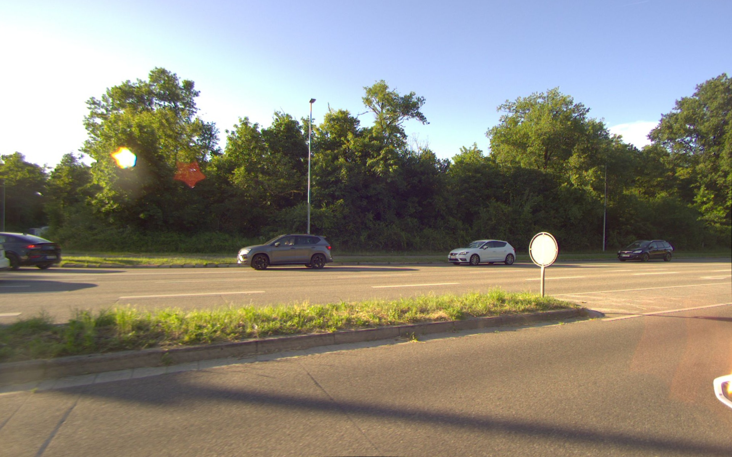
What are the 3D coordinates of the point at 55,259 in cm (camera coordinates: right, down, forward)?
(-1290, 112, 1546)

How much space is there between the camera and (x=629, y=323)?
6.61 metres

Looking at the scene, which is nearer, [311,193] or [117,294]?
[117,294]

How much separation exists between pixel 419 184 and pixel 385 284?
28042 mm

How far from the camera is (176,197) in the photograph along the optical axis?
1184 inches

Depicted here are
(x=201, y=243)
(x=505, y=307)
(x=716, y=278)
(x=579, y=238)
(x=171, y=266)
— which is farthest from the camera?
(x=579, y=238)

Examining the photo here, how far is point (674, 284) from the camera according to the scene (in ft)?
38.3

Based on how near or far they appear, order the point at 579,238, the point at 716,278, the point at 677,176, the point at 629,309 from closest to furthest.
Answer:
the point at 629,309 → the point at 716,278 → the point at 579,238 → the point at 677,176

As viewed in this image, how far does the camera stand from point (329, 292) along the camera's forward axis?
30.1ft

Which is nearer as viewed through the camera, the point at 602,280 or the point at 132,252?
the point at 602,280

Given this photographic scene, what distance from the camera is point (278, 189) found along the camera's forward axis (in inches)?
1215

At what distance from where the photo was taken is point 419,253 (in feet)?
94.6

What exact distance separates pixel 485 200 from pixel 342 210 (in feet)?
42.7

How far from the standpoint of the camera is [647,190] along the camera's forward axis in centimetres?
5451

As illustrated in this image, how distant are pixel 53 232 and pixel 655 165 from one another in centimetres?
8068

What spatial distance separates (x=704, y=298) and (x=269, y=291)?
10.7 meters

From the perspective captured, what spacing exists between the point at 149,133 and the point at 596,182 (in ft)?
140

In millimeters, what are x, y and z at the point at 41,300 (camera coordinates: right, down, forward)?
(-6455, 1310, 7403)

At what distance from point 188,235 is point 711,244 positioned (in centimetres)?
5865

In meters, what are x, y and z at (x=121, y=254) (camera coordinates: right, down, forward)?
(-14.05, 1.25, 21.32)

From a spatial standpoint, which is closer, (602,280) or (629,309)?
(629,309)

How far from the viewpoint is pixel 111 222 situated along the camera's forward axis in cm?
2656

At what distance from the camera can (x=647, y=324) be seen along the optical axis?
257 inches
